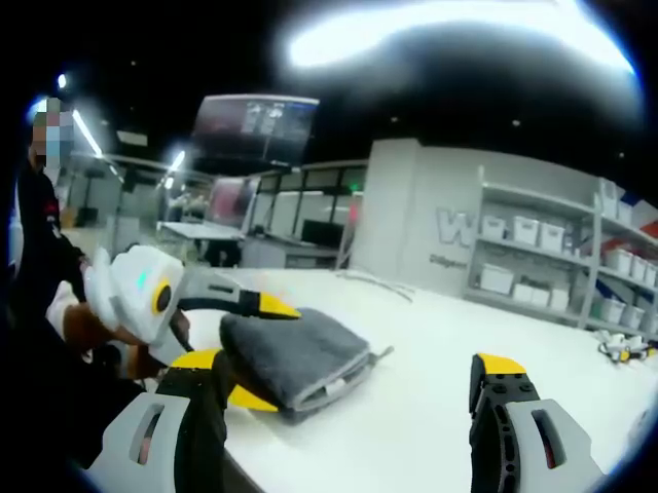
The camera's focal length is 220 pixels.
1. Estimate the camera's range to the spot at pixel 387,422.
1: 0.20m
2: 0.35m
1
2. Report the point-to-point distance between the spot at pixel 404,272 and the spot at pixel 421,278.
1: 0.14m
2: 0.25m
2
3. What's the spatial distance between the spot at pixel 507,337 and the spot at pixel 290,206?
1: 4.69m
2: 8.00m
1
